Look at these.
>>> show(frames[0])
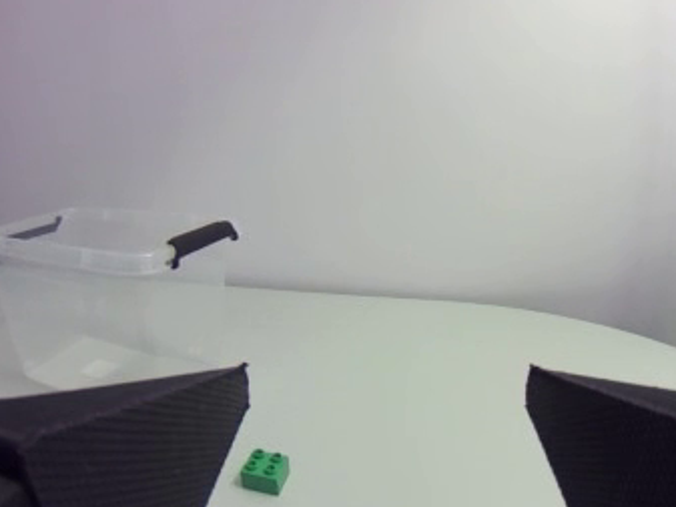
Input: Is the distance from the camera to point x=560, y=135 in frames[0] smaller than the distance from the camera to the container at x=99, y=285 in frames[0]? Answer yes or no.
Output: no
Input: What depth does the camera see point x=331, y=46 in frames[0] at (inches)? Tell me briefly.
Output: Point x=331, y=46 in frames[0] sits about 28.3 inches away.
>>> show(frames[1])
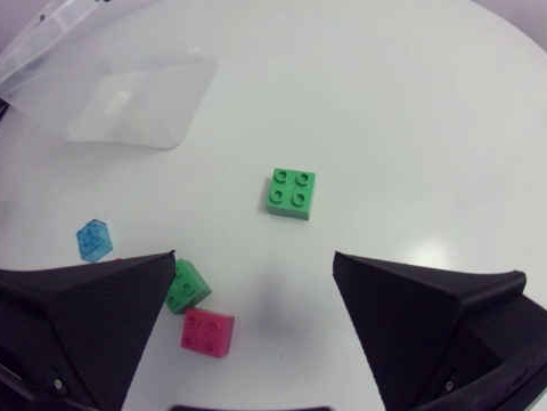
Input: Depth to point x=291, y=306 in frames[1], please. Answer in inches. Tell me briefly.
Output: It's about 7.0 inches away.
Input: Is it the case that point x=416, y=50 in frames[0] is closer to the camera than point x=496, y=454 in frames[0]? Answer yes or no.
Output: no
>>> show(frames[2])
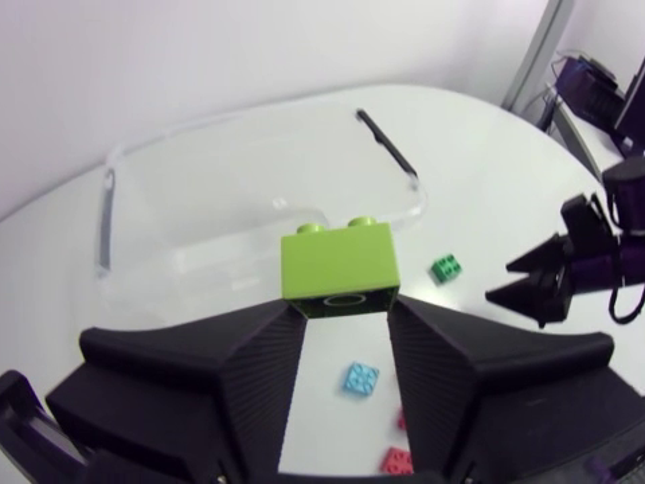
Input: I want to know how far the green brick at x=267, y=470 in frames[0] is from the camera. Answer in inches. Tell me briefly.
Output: That's 12.9 inches.
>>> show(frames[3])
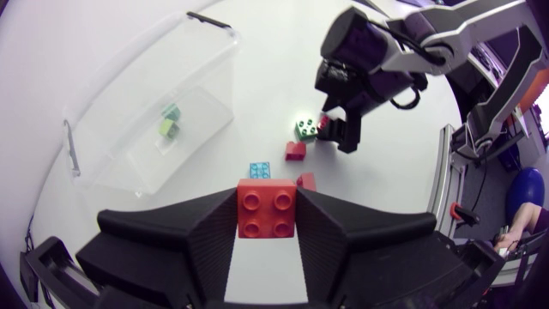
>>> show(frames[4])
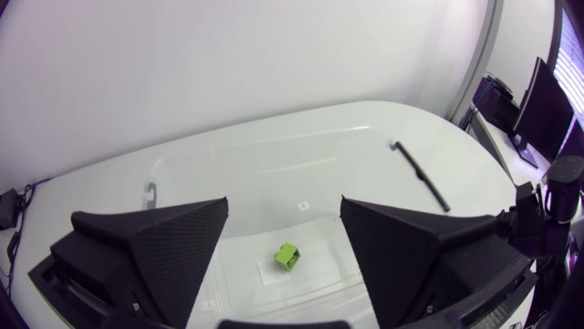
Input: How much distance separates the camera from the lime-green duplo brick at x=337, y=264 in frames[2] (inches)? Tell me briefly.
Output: 3.6 inches or so.
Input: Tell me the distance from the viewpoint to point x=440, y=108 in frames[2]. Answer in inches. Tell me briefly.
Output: About 26.4 inches.
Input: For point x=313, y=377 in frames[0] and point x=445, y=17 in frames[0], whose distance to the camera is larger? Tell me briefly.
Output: Point x=445, y=17 in frames[0] is more distant.
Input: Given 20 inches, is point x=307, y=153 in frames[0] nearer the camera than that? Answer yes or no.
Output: no
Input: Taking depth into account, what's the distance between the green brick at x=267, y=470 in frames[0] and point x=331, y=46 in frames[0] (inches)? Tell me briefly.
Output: About 25.6 inches, straight-line.
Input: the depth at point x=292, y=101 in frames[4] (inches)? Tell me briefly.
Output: Maybe 22.0 inches.
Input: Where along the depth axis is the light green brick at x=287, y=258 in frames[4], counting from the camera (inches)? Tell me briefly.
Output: The light green brick at x=287, y=258 in frames[4] sits about 10.3 inches away.
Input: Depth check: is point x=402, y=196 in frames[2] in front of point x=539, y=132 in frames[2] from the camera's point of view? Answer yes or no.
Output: yes
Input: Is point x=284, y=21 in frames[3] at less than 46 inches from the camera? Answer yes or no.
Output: yes
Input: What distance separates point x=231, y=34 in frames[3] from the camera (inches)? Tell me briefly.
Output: The camera is 9.0 inches from point x=231, y=34 in frames[3].
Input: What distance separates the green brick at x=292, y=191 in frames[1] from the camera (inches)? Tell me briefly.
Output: I'd estimate 7.4 inches.
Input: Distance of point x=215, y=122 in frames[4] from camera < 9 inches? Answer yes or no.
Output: no
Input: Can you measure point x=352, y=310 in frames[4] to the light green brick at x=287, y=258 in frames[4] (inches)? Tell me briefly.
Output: About 5.3 inches.
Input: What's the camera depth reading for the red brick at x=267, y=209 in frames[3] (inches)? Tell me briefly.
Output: 3.9 inches or so.
